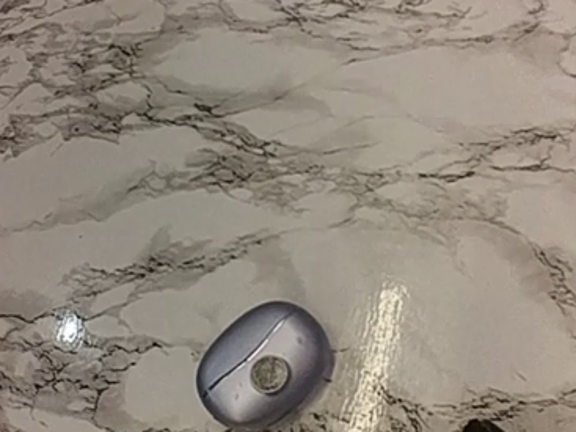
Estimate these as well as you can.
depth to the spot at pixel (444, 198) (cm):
27.6
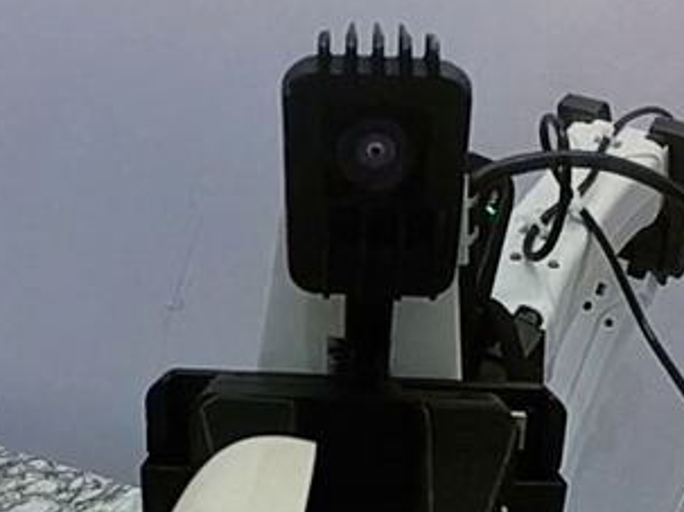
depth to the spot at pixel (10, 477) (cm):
65.1
